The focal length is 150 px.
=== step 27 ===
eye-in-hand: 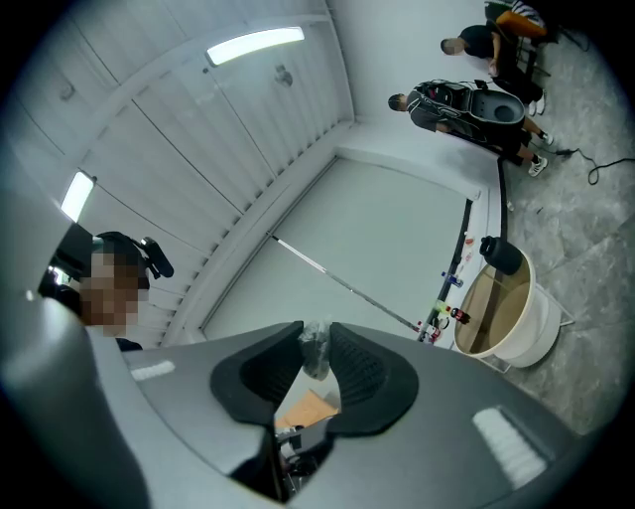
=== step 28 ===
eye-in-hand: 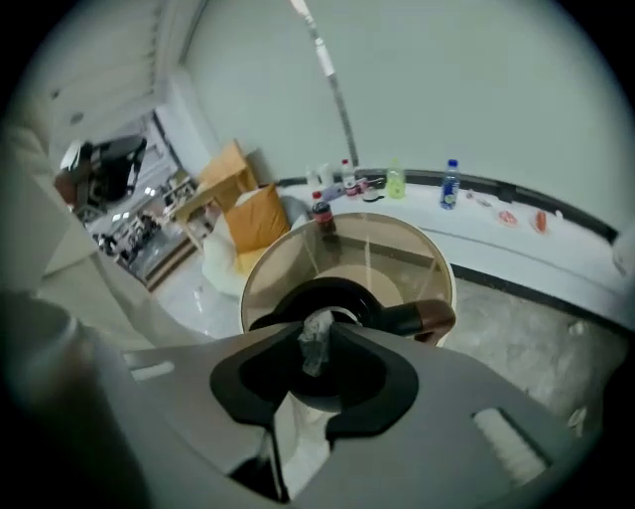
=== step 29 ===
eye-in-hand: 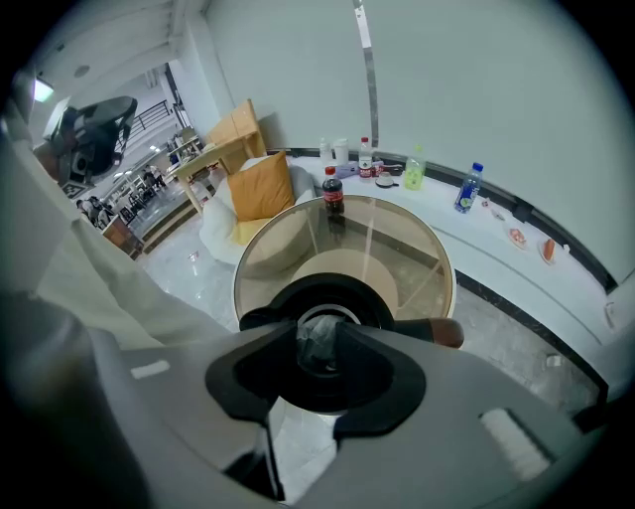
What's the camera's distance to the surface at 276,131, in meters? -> about 1.16 m
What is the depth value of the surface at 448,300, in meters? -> about 0.25 m
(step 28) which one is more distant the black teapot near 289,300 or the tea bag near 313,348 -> the black teapot
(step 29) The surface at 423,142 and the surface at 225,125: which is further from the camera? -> the surface at 225,125
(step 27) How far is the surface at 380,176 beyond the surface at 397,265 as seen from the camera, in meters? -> about 0.54 m
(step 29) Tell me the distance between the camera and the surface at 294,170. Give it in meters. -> about 0.87 m
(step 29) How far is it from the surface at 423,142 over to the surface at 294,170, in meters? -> about 0.71 m
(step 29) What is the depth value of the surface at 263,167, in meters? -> about 0.81 m
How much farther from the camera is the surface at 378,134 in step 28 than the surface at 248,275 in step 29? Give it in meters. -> 0.19 m
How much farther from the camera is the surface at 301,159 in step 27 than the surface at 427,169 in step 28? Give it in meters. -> 1.54 m
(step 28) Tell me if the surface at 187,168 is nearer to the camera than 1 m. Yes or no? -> no
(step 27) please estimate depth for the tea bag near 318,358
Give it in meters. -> about 0.10 m
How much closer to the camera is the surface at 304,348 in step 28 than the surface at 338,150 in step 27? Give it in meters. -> 2.16 m
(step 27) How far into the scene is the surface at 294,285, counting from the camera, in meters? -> about 1.59 m
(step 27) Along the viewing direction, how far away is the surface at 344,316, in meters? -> about 1.31 m
